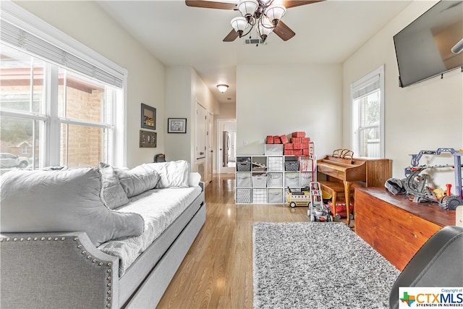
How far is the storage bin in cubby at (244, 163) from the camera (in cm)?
430.9
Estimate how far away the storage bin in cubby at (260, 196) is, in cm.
433.2
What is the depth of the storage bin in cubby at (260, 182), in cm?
430.9
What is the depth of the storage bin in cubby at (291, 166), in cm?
423.8
